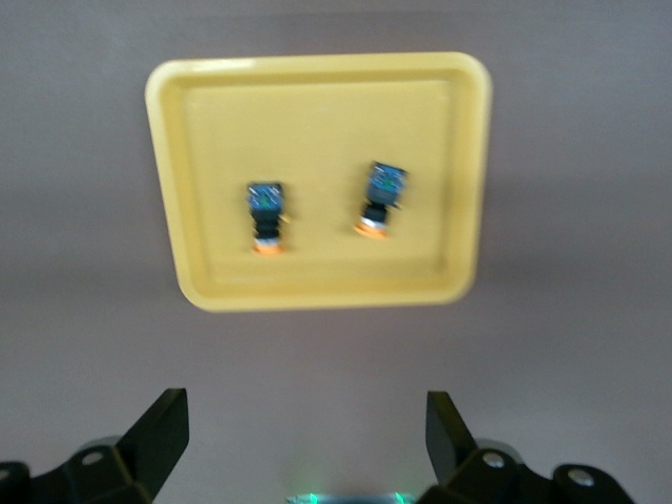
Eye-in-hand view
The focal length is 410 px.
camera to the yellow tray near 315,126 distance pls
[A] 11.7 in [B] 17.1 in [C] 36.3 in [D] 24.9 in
B
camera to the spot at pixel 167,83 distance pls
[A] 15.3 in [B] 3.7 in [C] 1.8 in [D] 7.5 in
A
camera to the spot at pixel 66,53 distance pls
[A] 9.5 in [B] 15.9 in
B
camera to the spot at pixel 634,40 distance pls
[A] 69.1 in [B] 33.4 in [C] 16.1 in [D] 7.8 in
C
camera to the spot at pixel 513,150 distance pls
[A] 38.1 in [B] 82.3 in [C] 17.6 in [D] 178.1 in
C
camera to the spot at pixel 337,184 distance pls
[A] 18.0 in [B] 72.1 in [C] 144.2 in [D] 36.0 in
A
